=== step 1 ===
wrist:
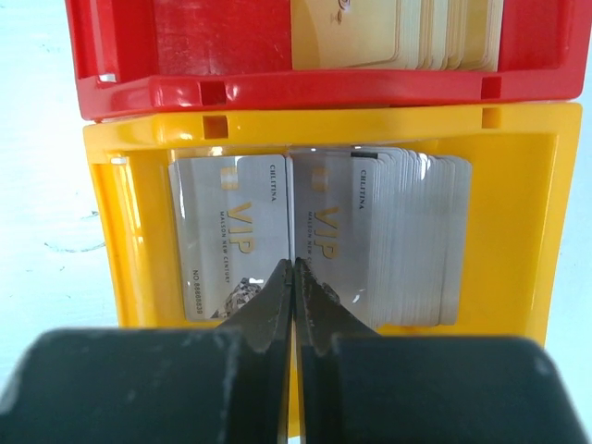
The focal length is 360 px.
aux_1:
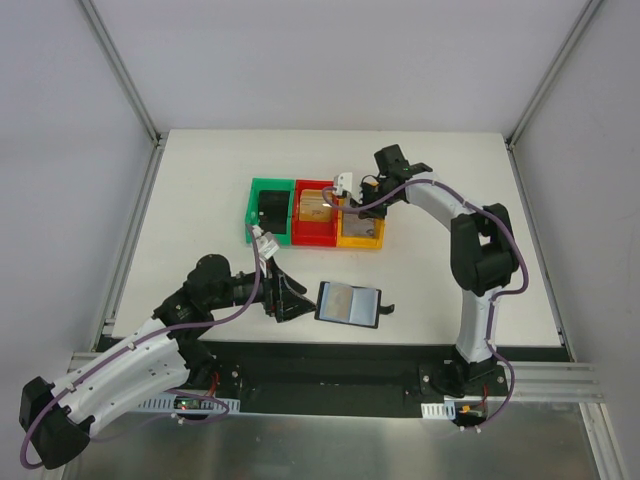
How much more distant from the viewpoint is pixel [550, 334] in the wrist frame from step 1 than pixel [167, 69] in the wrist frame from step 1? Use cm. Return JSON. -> {"value_cm": 7.7}
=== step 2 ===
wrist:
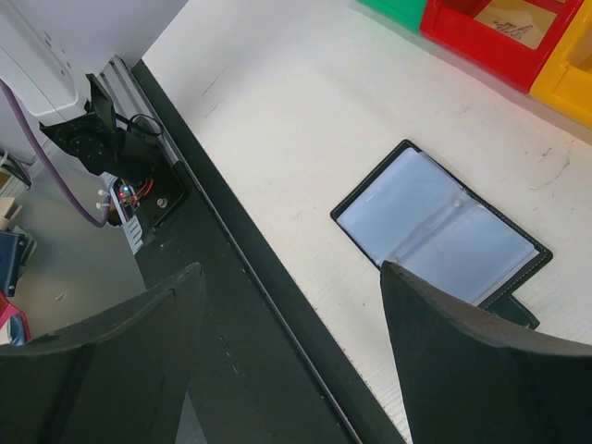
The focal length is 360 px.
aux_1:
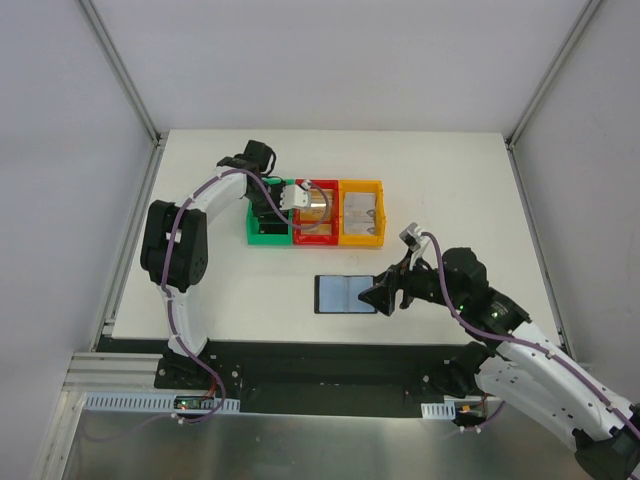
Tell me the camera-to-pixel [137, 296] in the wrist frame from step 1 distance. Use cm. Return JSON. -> {"value_cm": 15.8}
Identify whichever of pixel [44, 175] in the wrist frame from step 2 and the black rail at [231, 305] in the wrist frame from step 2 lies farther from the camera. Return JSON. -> {"value": "pixel [44, 175] in the wrist frame from step 2"}
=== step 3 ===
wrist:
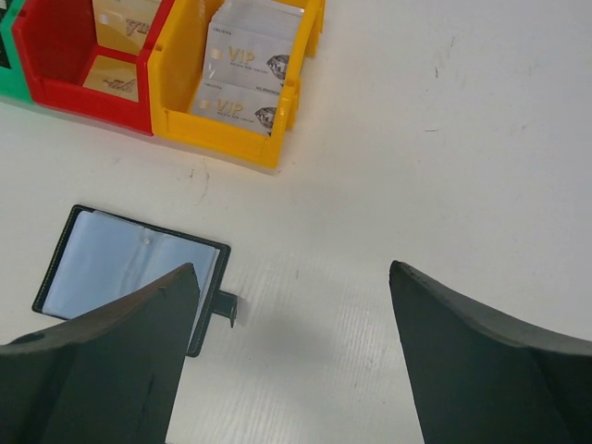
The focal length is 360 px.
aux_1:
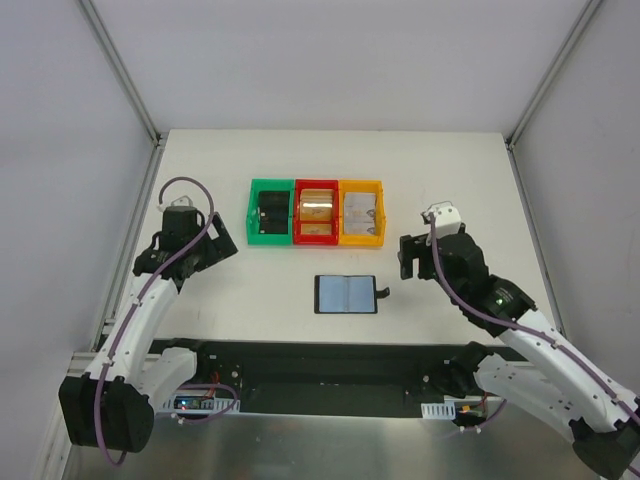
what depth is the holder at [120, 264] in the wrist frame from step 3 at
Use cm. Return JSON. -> {"value_cm": 33.4}
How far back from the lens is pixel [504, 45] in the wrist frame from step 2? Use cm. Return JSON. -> {"value_cm": 28.2}
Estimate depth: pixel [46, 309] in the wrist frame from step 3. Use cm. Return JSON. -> {"value_cm": 32.6}
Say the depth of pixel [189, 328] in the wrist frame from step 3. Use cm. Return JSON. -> {"value_cm": 13.5}
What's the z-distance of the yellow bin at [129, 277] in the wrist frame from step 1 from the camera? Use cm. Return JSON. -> {"value_cm": 15.8}
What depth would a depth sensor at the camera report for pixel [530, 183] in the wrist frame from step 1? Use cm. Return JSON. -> {"value_cm": 14.0}
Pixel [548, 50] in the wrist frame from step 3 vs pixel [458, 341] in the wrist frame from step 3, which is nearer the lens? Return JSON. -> {"value": "pixel [458, 341] in the wrist frame from step 3"}
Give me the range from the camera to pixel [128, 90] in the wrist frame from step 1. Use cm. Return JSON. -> {"value_cm": 11.5}
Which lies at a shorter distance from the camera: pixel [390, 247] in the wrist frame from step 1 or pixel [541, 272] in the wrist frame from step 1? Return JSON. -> {"value": "pixel [541, 272] in the wrist frame from step 1"}
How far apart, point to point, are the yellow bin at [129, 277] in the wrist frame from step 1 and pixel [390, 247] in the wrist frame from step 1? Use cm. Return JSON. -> {"value_cm": 12.2}
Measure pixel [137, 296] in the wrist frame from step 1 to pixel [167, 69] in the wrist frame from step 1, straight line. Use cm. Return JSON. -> {"value_cm": 10.5}
